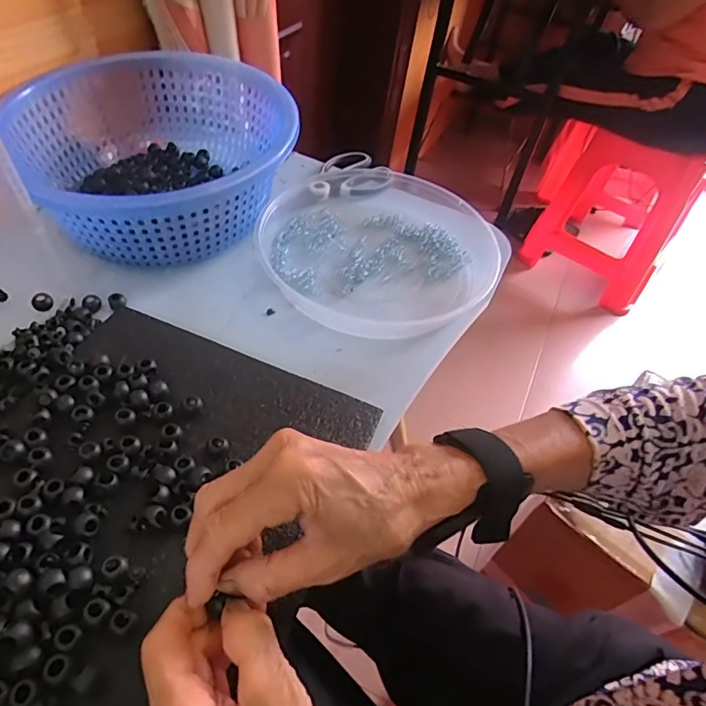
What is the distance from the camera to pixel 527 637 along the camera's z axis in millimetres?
428

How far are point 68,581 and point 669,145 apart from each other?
69.91 inches

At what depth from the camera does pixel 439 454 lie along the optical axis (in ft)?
0.916

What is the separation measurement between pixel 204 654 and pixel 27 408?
0.712 ft

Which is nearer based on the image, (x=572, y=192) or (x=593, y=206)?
(x=572, y=192)

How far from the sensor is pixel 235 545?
0.236 m

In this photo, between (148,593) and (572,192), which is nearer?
(148,593)

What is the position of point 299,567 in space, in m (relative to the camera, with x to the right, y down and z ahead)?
(-0.026, 0.104, 0.242)

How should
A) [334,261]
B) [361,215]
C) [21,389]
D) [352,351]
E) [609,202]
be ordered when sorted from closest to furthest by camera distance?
1. [21,389]
2. [352,351]
3. [334,261]
4. [361,215]
5. [609,202]

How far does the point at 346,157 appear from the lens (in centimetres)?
62.4

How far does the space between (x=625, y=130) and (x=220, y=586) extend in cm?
167.9

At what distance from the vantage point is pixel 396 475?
259mm

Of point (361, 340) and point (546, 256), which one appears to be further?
point (546, 256)

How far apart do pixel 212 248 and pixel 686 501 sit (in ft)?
1.366

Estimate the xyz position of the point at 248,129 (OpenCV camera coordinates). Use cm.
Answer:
(-12.2, -25.9, 56.4)

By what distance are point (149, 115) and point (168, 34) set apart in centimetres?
9.5

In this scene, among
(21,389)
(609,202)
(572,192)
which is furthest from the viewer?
(609,202)

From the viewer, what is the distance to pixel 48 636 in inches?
10.26

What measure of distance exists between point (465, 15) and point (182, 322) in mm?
1807

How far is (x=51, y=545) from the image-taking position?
287 mm

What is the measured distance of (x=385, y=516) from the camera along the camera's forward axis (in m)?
0.244

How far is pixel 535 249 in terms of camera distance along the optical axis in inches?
74.14

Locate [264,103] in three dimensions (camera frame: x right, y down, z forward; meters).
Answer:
(-0.098, -0.271, 0.529)
